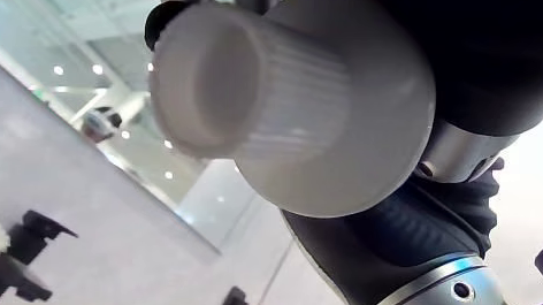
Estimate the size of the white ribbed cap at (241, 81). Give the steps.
True size ≈ 3.6 cm
Opposite edges: (151, 78), (349, 86)
Apparent size = sqrt((349 - 151)^2 + (86 - 78)^2) = 198 px
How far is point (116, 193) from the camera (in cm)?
61.6
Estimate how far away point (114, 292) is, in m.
0.615
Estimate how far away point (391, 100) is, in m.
0.065
